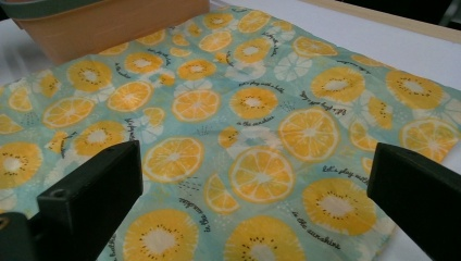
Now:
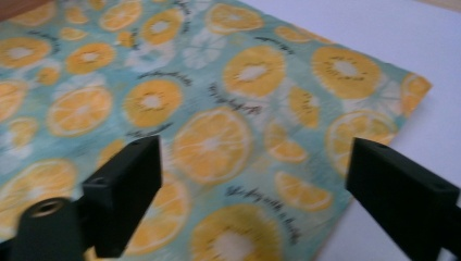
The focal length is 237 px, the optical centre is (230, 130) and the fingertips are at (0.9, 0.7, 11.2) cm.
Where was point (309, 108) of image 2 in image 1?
[384, 113]
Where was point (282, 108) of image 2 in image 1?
[363, 112]
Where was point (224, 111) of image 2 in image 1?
[318, 110]
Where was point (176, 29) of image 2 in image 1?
[265, 53]
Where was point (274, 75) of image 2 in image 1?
[355, 88]
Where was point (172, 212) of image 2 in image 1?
[281, 179]
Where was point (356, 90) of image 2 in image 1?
[423, 102]
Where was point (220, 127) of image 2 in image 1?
[315, 121]
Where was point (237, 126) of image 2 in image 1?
[328, 122]
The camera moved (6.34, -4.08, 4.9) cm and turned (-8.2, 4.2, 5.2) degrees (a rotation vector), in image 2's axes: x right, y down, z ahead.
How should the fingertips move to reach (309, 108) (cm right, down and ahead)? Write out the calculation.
In image 1: (384, 113)
Lens distortion: small
Corrected for the turn = (384, 113) rotated by (8.2, -4.2, -5.2) degrees = (360, 67)
Disparity in x = 360 - 309 = 51 px
Pixels from centre = 360 - 230 = 130 px
Depth = (focal length * move right - pixels from centre * move ahead) / disparity = (237 * 6.34 - 130 * 4.9) / 51 = (1502.58 - 637) / 51 = 865.58 / 51 = 17.0 cm
Right of the camera = (x - centre x) * depth / focal length = (309 - 230) * 17.0 / 237 = 5.7 cm
Down from the camera = (y - centre y) * depth / focal length = (108 - 130) * 17.0 / 237 = -1.6 cm
From the fingertips = (right, down, depth) - fingertips = (5.7, -1.6, 17.0) - (0.9, 0.7, 11.2) = (4.8, -2.3, 5.8) cm
Between the fingers? no
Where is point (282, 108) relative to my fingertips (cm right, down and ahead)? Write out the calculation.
In image 1: (363, 112)
Lens distortion: small
Corrected for the turn = (363, 112) rotated by (8.2, -4.2, -5.2) degrees = (340, 67)
Disparity in x = 340 - 282 = 58 px
Pixels from centre = 340 - 230 = 110 px
Depth = (focal length * move right - pixels from centre * move ahead) / disparity = (237 * 6.34 - 110 * 4.9) / 58 = (1502.58 - 539) / 58 = 963.58 / 58 = 16.6 cm
Right of the camera = (x - centre x) * depth / focal length = (282 - 230) * 16.6 / 237 = 3.6 cm
Down from the camera = (y - centre y) * depth / focal length = (108 - 130) * 16.6 / 237 = -1.5 cm
From the fingertips = (right, down, depth) - fingertips = (3.6, -1.5, 16.6) - (0.9, 0.7, 11.2) = (2.7, -2.2, 5.4) cm
Between the fingers? no
